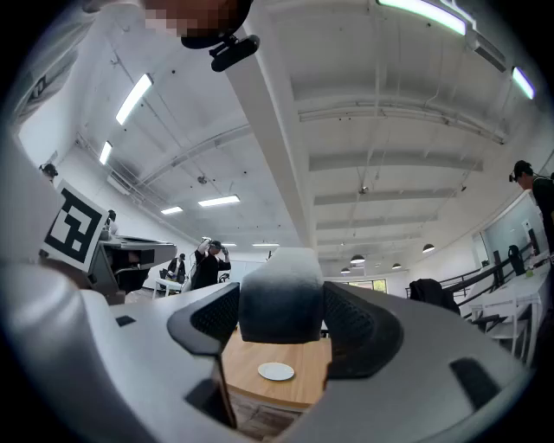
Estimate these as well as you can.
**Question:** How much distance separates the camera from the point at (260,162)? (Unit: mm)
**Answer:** It's roughly 2946mm from the lens.

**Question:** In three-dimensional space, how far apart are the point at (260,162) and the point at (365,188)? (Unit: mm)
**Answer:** They're about 2343mm apart.

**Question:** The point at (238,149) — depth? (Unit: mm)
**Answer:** It's 2624mm away.

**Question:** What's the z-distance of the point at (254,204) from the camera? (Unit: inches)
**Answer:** About 176.6in from the camera.

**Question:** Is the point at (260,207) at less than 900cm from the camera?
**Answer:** yes

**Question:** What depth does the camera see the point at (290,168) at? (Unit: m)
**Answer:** Maybe 1.187m.

